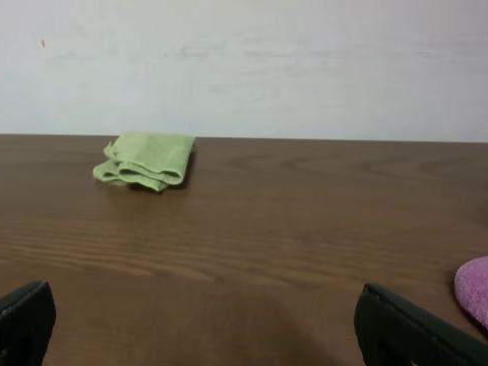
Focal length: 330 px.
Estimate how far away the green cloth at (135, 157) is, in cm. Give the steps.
Physical span ≈ 12.5 cm
Edge pixels: (105, 153), (187, 165)
Span in the image = √((187 - 105)² + (165 - 153)²) = 83 px
Depth = focal length · physical span / span in the image = 330 · 12.5 / 83 = 49.7 cm
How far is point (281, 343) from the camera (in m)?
0.264
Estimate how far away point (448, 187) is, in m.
0.446
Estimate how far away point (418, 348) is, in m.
0.069
